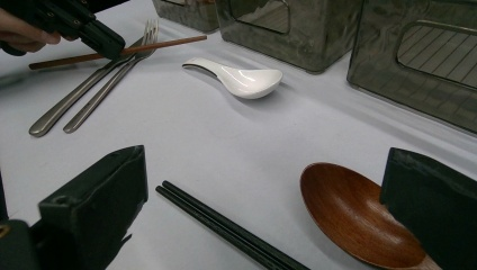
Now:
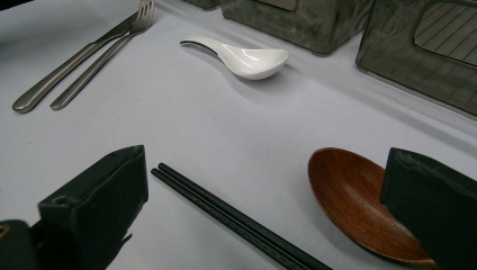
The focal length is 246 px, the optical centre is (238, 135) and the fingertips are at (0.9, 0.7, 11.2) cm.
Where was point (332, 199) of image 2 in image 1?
[324, 212]
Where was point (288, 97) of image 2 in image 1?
[284, 114]
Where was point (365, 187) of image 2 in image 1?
[355, 199]
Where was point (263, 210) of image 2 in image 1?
[260, 224]
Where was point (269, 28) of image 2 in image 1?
[265, 49]
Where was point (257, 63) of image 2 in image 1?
[253, 83]
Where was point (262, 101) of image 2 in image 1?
[259, 119]
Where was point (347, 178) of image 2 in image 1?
[338, 191]
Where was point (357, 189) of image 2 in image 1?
[347, 201]
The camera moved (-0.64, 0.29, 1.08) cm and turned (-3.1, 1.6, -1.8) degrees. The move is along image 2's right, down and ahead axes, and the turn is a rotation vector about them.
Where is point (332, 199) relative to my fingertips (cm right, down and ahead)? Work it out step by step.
In image 1: (324, 212)
Lens distortion: small
With the camera's turn undone = (324, 212) rotated by (3.1, -1.6, 1.8) degrees = (313, 199)
Disparity in x = 313 − 332 = -19 px
Pixels from centre = 313 − 238 = 75 px
Depth = (focal length × move right − pixels from centre × move ahead) ÷ disparity = (246 × (-0.64) − 75 × 1.08) ÷ (-19) = (-157.44 − 81) ÷ (-19) = -238.44 ÷ (-19) = 12.5 cm
Right of the camera = (x − centre x) × depth ÷ focal length = (332 − 238) × 12.5 ÷ 246 = 4.8 cm
Down from the camera = (y − centre y) × depth ÷ focal length = (199 − 135) × 12.5 ÷ 246 = 3.3 cm
Offset = (right, down, depth) − fingertips = (4.8, 3.3, 12.5) − (0.9, 0.7, 11.2) = (3.9, 2.6, 1.3) cm
Would closing now pinch that exact spot? no
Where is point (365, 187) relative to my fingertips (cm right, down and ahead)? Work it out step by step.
In image 1: (355, 199)
Lens distortion: small
With the camera's turn undone = (355, 199) rotated by (3.1, -1.6, 1.8) degrees = (343, 188)
Disparity in x = 343 − 365 = -22 px
Pixels from centre = 343 − 238 = 105 px
Depth = (focal length × move right − pixels from centre × move ahead) ÷ disparity = (246 × (-0.64) − 105 × 1.08) ÷ (-22) = (-157.44 − 113.4) ÷ (-22) = -270.84 ÷ (-22) = 12.3 cm
Right of the camera = (x − centre x) × depth ÷ focal length = (365 − 238) × 12.3 ÷ 246 = 6.4 cm
Down from the camera = (y − centre y) × depth ÷ focal length = (187 − 135) × 12.3 ÷ 246 = 2.6 cm
Offset = (right, down, depth) − fingertips = (6.4, 2.6, 12.3) − (0.9, 0.7, 11.2) = (5.5, 1.9, 1.1) cm
Would closing now pinch that exact spot? no
